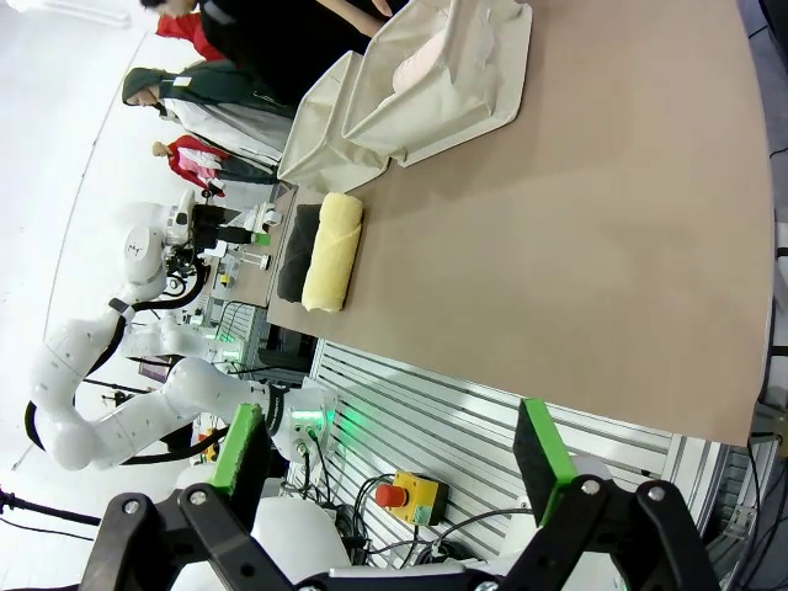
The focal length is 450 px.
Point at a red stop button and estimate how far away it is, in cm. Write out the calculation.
Pixel: (394, 496)
Edge pixels: (374, 496), (408, 496)
Size in pixels = 408 − 374 = 34 px
Physical size ≈ 5.2 cm
Distance = focal length × physical size ÷ size in pixels = 450 × 5.2 ÷ 34 = 68.8 cm
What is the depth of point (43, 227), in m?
3.55
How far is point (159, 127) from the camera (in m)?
4.13
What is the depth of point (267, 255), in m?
2.09
